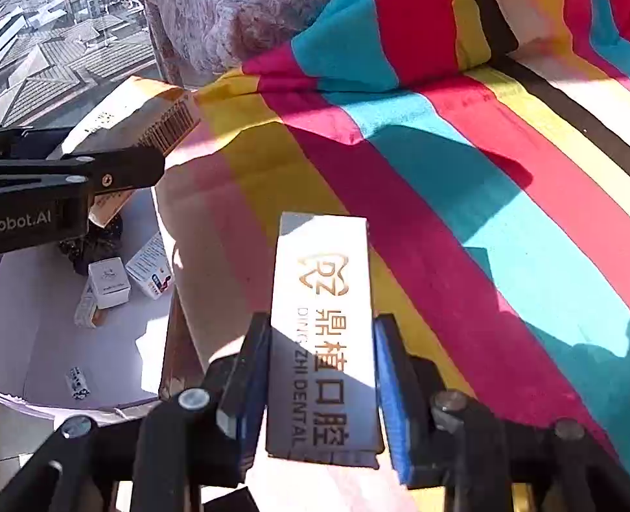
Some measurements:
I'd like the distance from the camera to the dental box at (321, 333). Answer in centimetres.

It's about 11.6 cm away.

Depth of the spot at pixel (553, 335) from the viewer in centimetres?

Depth: 15.4 cm.

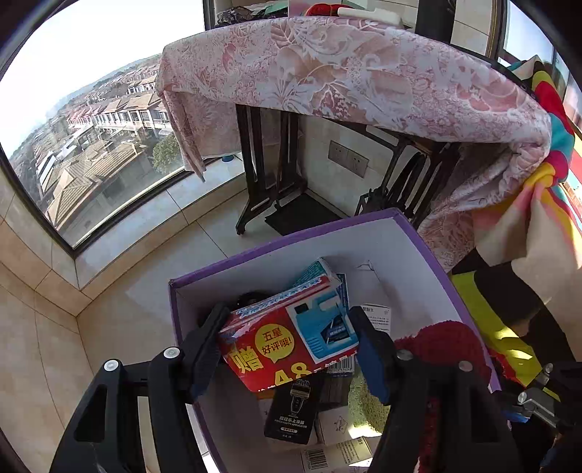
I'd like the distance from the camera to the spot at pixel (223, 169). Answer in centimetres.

It's about 94.0 cm away.

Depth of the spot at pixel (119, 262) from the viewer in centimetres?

Depth: 70.2 cm.

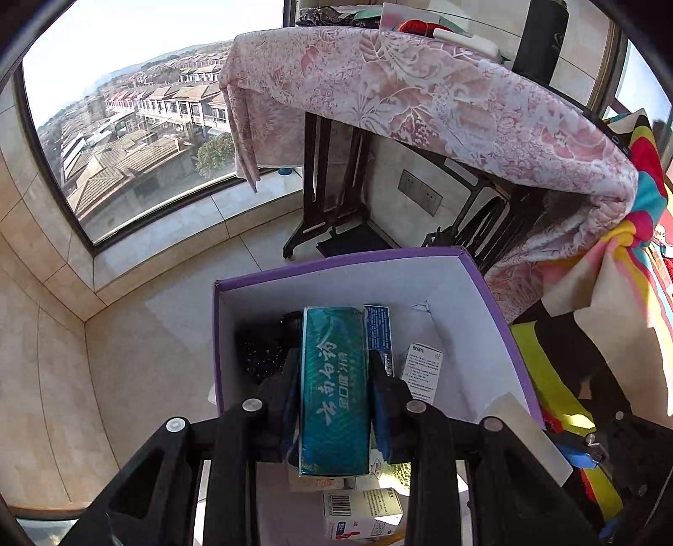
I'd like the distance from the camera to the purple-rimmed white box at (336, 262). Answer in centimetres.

It's about 21.4 cm away.

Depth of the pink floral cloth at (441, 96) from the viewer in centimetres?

Depth: 17.4 cm.

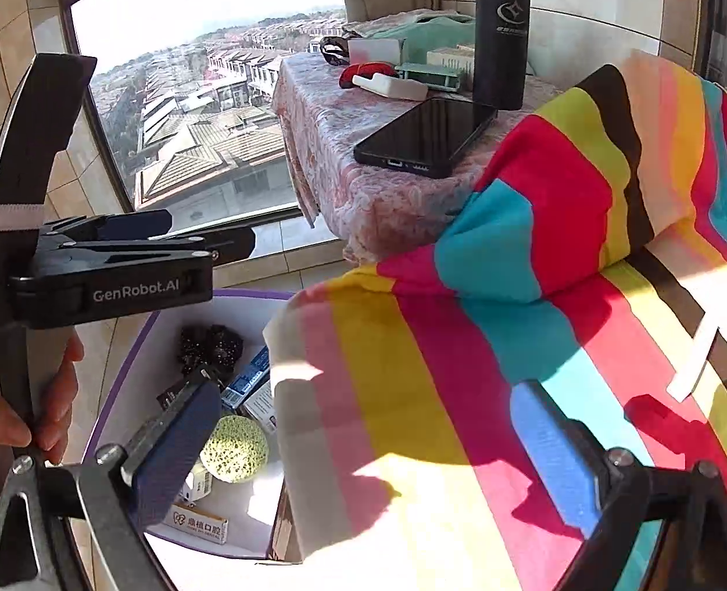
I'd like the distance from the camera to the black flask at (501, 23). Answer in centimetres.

It's about 26.6 cm away.

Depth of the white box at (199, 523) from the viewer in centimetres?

Depth: 30.0 cm.

